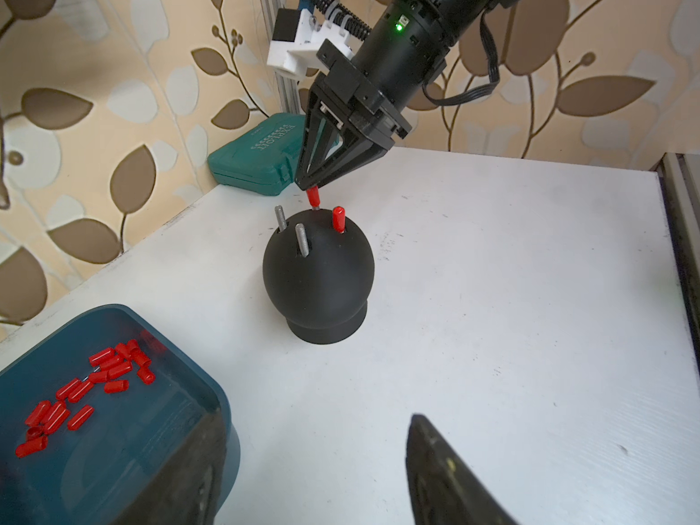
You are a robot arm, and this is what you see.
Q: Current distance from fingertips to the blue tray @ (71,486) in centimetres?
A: 30.8 centimetres.
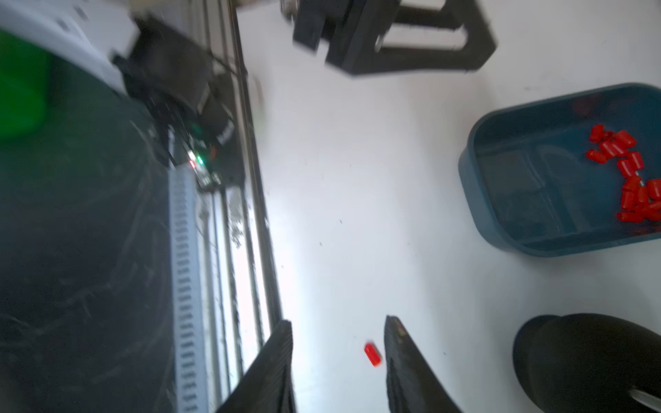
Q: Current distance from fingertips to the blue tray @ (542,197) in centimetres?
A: 35.5 centimetres.
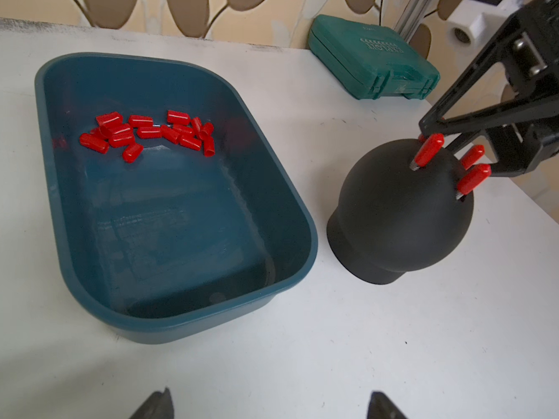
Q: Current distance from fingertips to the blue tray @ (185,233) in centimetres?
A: 18.6 centimetres.
